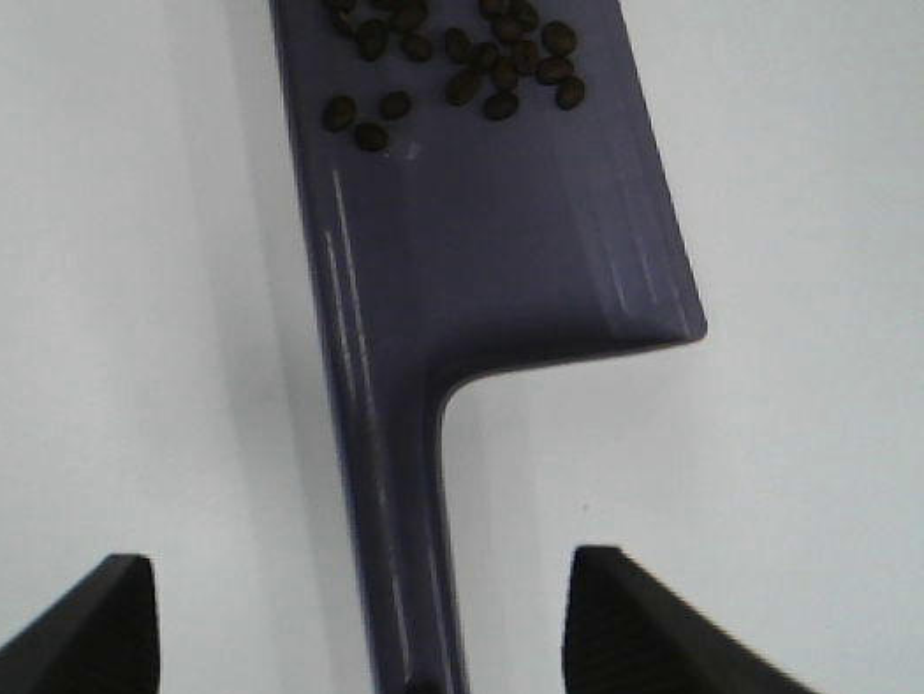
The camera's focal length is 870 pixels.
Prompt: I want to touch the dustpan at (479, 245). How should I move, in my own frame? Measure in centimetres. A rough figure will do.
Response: You'd move 4 cm to the right, 2 cm up and 17 cm forward.

